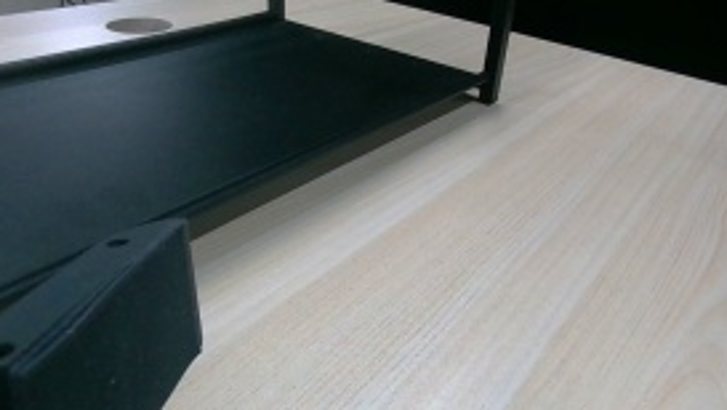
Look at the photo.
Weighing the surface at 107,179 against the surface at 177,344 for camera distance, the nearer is the surface at 177,344.
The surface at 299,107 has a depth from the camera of 34.3 centimetres.
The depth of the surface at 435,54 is 49.2 centimetres.
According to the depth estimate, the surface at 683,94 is 44.4 centimetres from the camera.
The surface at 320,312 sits 21.6 centimetres from the camera.
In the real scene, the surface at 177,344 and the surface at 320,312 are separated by 12.4 centimetres, point to point.
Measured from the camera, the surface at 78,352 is 7.0 centimetres away.
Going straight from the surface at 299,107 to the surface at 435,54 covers 19.4 centimetres.
